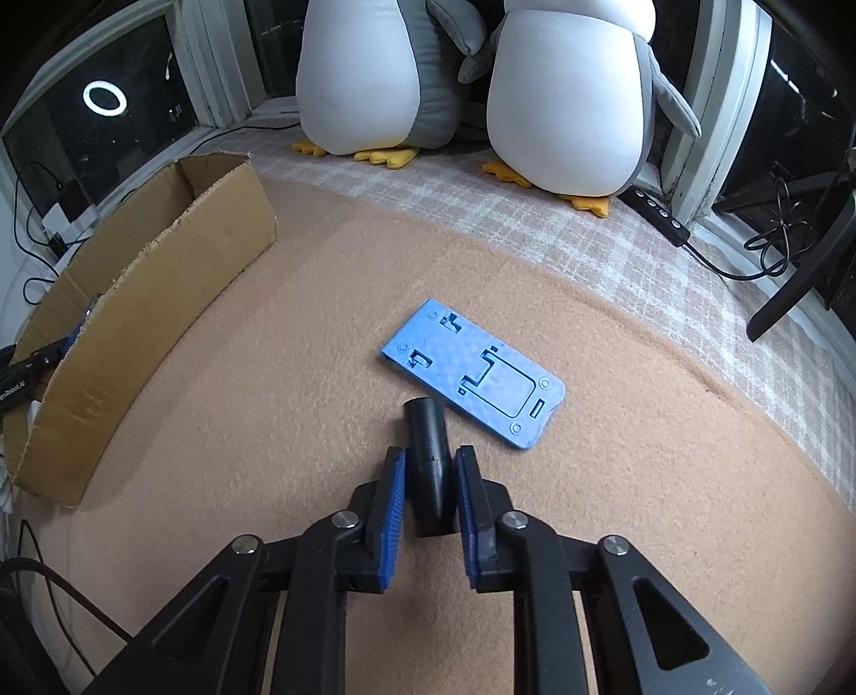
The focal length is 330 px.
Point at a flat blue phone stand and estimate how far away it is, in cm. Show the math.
Pixel: (482, 385)
Opposite edges: (405, 323), (548, 421)
Apparent span = √((548 − 405)² + (421 − 323)²) = 173 px
True span ≈ 7.6 cm
Depth = focal length × true span ÷ apparent span = 330 × 7.6 ÷ 173 = 14.5 cm
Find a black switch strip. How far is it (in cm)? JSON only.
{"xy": [661, 214], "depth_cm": 19.3}
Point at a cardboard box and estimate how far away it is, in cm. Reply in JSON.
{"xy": [161, 289], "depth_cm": 13.1}
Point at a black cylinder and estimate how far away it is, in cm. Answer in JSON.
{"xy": [426, 428], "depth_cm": 12.1}
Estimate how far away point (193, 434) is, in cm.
13.6
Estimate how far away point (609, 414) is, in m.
0.13
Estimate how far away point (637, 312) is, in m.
0.16
